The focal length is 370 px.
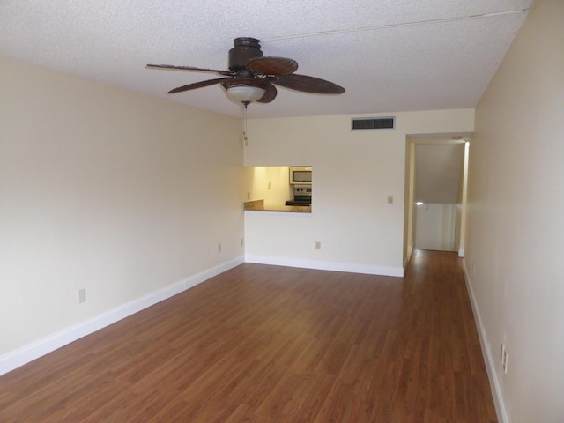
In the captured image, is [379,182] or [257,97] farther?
[379,182]

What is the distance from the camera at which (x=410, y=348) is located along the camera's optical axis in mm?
3176

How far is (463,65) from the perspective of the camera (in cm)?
291

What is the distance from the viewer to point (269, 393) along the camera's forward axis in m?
2.53

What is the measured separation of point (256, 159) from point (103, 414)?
4335 mm

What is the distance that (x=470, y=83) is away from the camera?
11.4 feet

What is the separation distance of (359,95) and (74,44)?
8.92 ft

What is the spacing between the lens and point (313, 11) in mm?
1931

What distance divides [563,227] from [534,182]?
0.50 meters

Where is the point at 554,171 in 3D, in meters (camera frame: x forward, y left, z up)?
(1.45, -1.06, 0.16)

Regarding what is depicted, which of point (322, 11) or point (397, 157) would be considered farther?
point (397, 157)

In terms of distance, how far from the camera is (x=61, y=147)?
313cm

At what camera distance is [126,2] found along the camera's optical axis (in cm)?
187

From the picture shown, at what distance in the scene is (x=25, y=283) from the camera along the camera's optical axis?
2.92 meters

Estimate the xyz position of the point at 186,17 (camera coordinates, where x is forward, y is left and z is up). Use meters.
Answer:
(2.04, 0.52, 1.06)

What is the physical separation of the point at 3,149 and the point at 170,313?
2157 millimetres

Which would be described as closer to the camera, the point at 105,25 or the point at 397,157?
the point at 105,25

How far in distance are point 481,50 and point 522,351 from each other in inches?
76.2

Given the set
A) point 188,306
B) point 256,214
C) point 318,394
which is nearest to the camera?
point 318,394

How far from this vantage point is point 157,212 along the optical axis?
4.25 meters

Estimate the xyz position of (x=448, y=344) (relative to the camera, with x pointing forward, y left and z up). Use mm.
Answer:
(3246, -1451, -1152)

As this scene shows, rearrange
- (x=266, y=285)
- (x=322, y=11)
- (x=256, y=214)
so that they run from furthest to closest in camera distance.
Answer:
(x=256, y=214)
(x=266, y=285)
(x=322, y=11)

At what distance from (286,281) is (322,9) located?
12.6 ft
